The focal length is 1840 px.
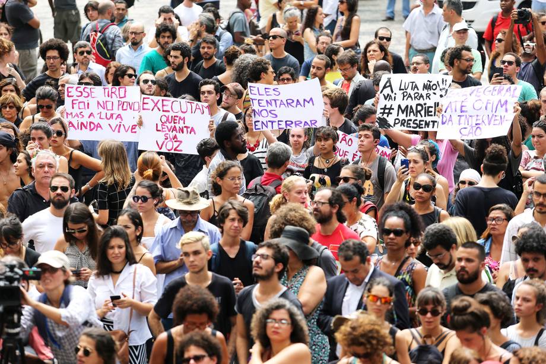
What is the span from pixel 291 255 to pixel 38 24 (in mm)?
18362

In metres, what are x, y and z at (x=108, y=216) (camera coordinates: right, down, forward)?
(-1.53, 0.32, 17.21)

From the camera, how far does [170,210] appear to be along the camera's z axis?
16.8 m

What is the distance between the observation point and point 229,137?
1804cm

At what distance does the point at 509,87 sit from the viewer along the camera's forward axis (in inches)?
795

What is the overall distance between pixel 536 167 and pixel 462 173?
1564mm

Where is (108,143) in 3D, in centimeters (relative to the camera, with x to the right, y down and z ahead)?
(-157, -36, 1763)

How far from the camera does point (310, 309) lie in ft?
41.7

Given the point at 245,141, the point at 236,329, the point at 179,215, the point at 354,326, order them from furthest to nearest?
the point at 245,141 → the point at 179,215 → the point at 236,329 → the point at 354,326

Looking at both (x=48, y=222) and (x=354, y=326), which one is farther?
(x=48, y=222)

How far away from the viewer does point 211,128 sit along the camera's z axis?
66.6ft

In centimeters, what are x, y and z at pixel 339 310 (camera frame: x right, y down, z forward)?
(45, 88, 1265)

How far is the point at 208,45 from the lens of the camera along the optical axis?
83.7ft

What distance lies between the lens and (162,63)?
86.6ft

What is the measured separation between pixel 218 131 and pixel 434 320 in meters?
6.62

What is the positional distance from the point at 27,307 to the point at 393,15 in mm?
30177

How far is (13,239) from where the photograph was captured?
14329 millimetres

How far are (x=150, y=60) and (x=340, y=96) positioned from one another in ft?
20.2

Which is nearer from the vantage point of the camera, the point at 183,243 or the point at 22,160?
the point at 183,243

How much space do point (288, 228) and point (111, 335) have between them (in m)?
1.82

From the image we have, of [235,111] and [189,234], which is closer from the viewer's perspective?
[189,234]

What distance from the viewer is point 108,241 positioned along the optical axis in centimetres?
1350

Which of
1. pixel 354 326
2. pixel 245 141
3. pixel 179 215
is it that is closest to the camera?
pixel 354 326
